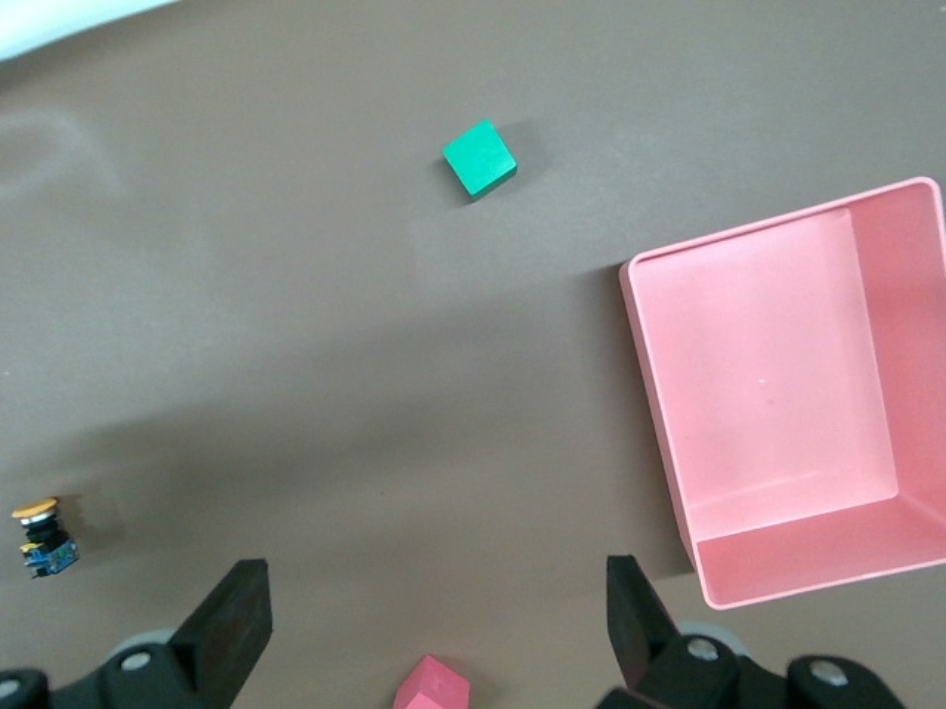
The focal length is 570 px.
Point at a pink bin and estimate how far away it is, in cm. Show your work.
Position in the image: (790, 333)
Edge pixels: (776, 218), (858, 579)
Span in the image = √((858 − 776)² + (579 − 218)²) = 370 px
True span ≈ 32.8 cm
Depth = focal length × true span / span in the image = 570 × 32.8 / 370 = 50.5 cm
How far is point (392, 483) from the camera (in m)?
0.605
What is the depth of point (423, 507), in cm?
60.7
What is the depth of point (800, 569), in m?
0.515
